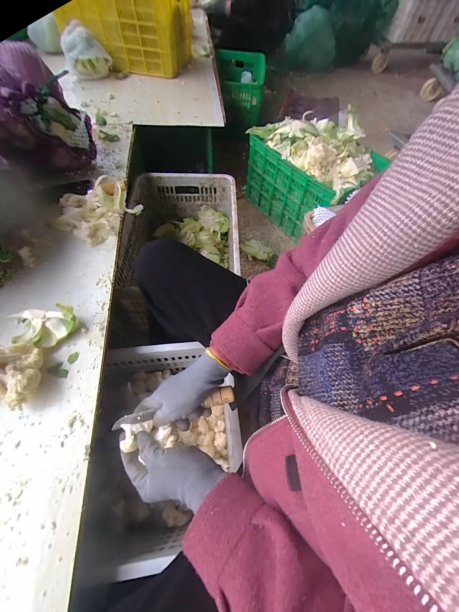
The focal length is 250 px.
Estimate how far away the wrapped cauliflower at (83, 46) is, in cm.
104.1
